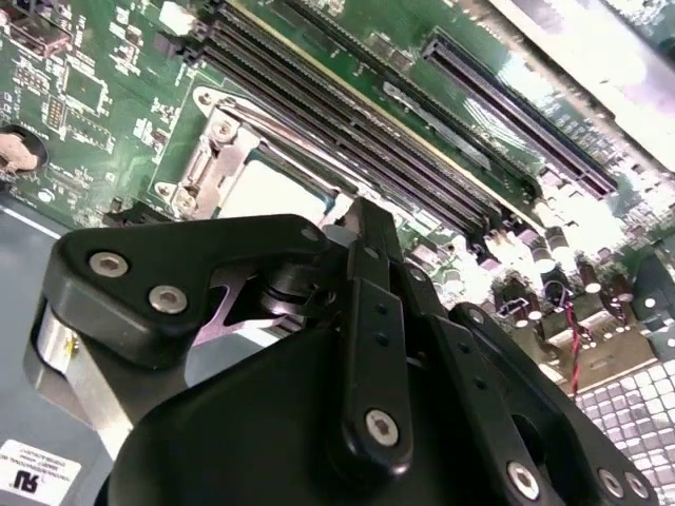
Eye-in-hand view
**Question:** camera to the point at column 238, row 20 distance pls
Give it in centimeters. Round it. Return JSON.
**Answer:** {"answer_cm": 14}

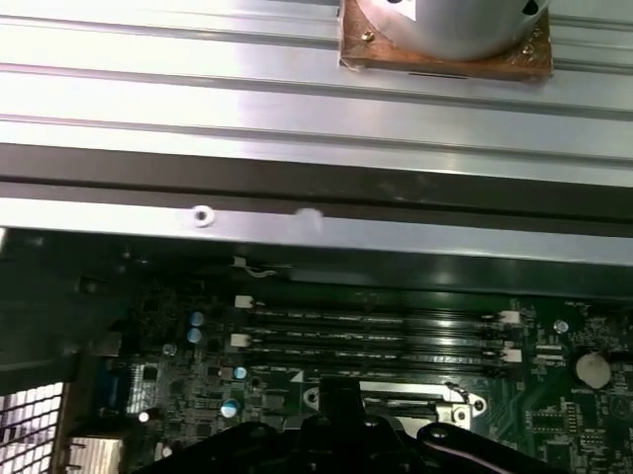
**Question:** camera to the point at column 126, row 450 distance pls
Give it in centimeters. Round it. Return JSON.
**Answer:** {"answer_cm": 19}

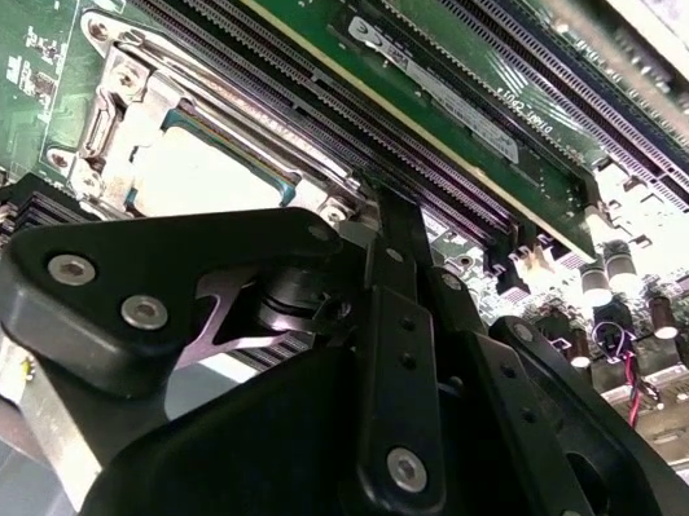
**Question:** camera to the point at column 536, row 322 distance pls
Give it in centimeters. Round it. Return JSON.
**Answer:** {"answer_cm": 18}

